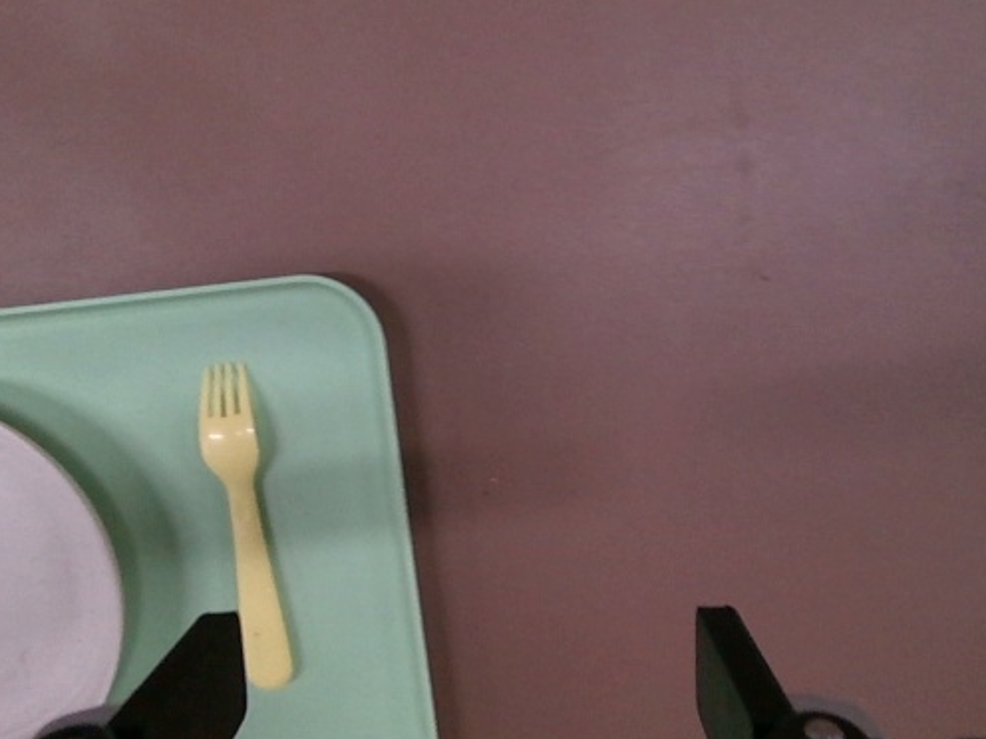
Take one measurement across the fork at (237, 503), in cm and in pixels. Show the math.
Real span ≈ 16.0 cm
Edge pixels: (216, 364), (267, 688)
Span in pixels = sqrt((267 - 216)^2 + (688 - 364)^2) = 328 px
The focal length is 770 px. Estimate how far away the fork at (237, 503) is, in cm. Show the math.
Distance = focal length * real span / span in pixels = 770 * 16.0 / 328 = 37.6 cm
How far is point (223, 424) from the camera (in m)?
0.355
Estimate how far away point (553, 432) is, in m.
0.362
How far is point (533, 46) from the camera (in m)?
0.340
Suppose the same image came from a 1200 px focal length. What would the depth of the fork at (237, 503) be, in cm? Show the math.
Distance = focal length * real span / span in pixels = 1200 * 16.0 / 328 = 58.5 cm
